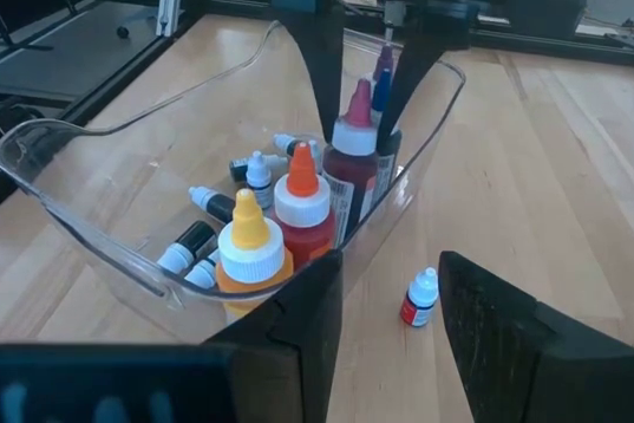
- In a mirror-image copy of this photo, is the yellow bottle seen at (254, 267) to the left or right of the small bottle seen at (422, 297)?
- right
- Someone who gets it right says the yellow bottle seen at (254, 267) is on which side of the gripper in the camera view, left or right?
- left
